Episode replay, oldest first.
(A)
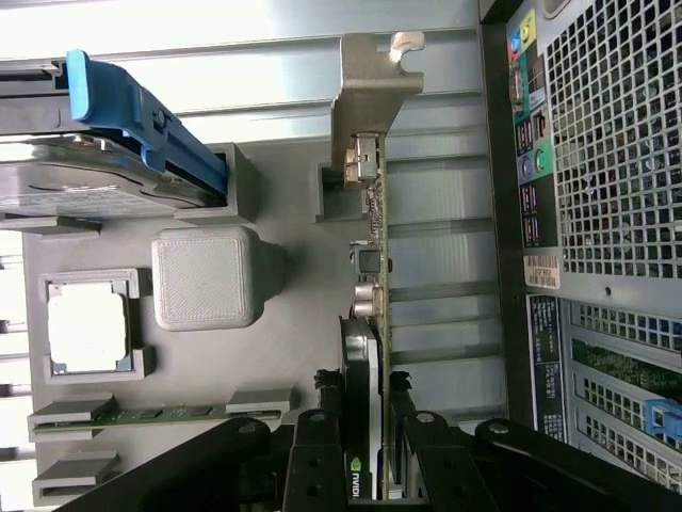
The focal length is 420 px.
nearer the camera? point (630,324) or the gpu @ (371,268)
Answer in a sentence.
Of point (630,324) and the gpu @ (371,268), the camera is closer to the gpu @ (371,268).

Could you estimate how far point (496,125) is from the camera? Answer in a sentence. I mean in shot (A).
In camera coordinates, point (496,125) has a depth of 24.4 cm.

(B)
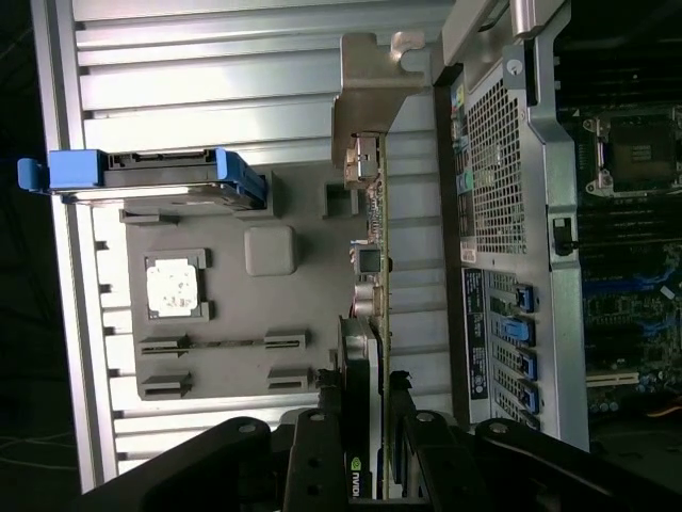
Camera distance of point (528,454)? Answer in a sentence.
Relative to the camera, point (528,454) sits at a depth of 9.1 cm.

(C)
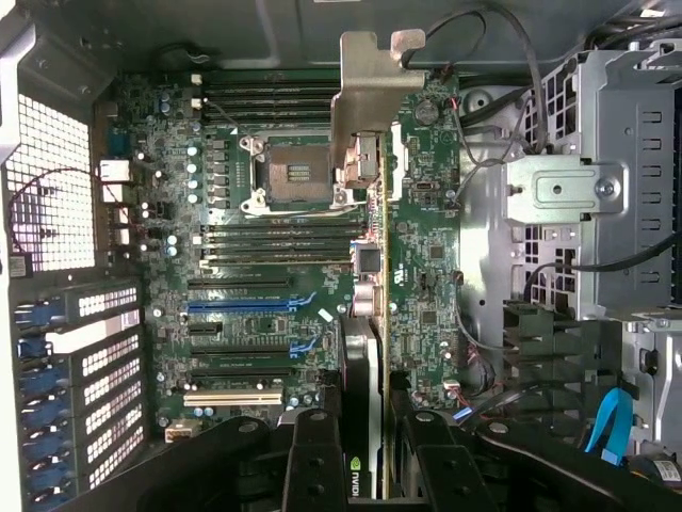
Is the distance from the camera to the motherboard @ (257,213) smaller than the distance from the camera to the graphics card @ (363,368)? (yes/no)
no

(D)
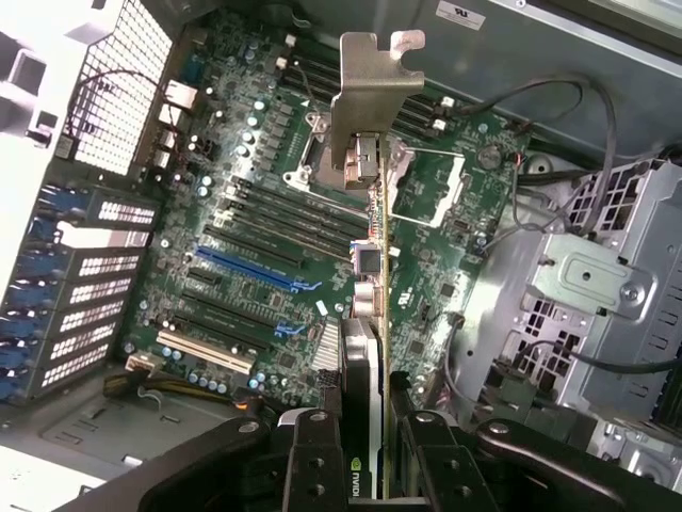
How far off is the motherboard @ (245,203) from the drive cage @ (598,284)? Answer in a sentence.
From the drive cage @ (598,284) to the motherboard @ (245,203) it is 28.7 cm.

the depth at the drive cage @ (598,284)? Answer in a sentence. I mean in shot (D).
From the lens, the drive cage @ (598,284) is about 30.2 cm away.

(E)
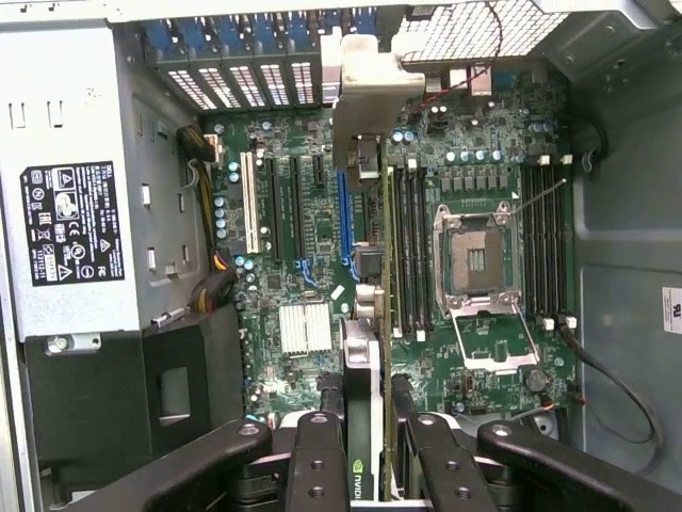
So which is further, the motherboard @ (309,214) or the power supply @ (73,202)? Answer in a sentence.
Of the motherboard @ (309,214) and the power supply @ (73,202), the camera is farther from the motherboard.

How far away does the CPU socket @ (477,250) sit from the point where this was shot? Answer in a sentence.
The z-distance from the camera to the CPU socket @ (477,250) is 37.6 cm.

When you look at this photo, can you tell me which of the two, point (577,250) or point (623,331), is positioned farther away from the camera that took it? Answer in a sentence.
Comparing point (577,250) with point (623,331), the object at greater depth is point (577,250).

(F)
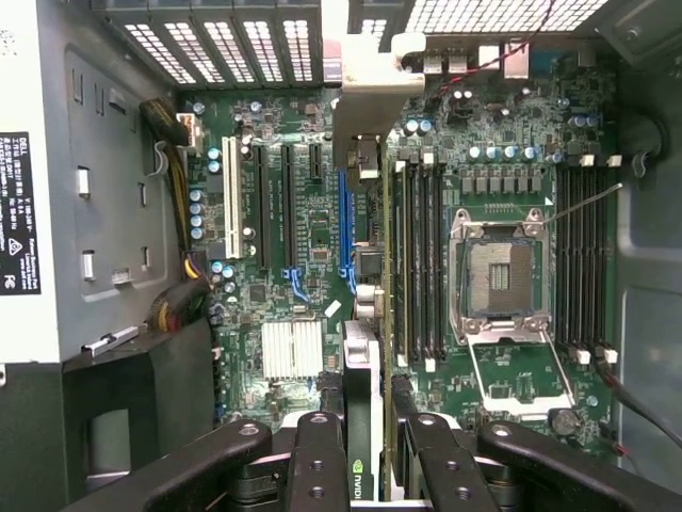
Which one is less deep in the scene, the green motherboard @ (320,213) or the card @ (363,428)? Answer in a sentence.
In the depth comparison of the green motherboard @ (320,213) and the card @ (363,428), the closer one is the card.

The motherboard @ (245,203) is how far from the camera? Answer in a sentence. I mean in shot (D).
The motherboard @ (245,203) is at a depth of 36.9 cm.

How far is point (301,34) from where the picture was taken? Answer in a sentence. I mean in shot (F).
In camera coordinates, point (301,34) has a depth of 22.8 cm.

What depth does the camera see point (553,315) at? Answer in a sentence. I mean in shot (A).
The estimated depth of point (553,315) from the camera is 24.7 cm.

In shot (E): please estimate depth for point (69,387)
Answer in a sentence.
The estimated depth of point (69,387) from the camera is 23.0 cm.

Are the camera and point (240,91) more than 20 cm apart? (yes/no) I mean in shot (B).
yes

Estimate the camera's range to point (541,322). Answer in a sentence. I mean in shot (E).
Seen from the camera, point (541,322) lies at a depth of 36.8 cm.

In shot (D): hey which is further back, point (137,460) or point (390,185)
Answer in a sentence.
Of the pair point (137,460) and point (390,185), the one farther out is point (390,185).

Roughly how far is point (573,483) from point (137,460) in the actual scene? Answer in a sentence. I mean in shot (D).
Measured in 3D, the distance from point (573,483) to point (137,460) is 26.0 cm.

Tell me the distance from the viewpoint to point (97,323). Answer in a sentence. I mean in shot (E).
The distance from the camera to point (97,323) is 22.8 cm.

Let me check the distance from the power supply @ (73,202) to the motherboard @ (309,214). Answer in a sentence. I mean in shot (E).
The vector from the power supply @ (73,202) to the motherboard @ (309,214) has a length of 18.8 cm.

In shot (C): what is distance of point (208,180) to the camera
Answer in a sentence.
The range from the camera to point (208,180) is 36.9 cm.

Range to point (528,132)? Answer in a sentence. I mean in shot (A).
The distance from the camera to point (528,132) comes out to 22.9 cm.

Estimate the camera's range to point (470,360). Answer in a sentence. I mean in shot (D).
Looking through the camera, point (470,360) is about 39.7 cm away.

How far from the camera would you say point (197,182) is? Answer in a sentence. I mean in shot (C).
The image puts point (197,182) at a depth of 36.4 cm.

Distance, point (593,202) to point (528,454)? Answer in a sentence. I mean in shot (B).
Measured point to point, point (593,202) and point (528,454) are 34.6 cm apart.

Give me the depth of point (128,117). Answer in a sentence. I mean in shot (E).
From the lens, point (128,117) is about 23.4 cm away.

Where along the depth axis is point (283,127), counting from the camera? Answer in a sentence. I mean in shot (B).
The estimated depth of point (283,127) from the camera is 38.2 cm.

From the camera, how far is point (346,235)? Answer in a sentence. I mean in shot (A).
In camera coordinates, point (346,235) has a depth of 25.9 cm.

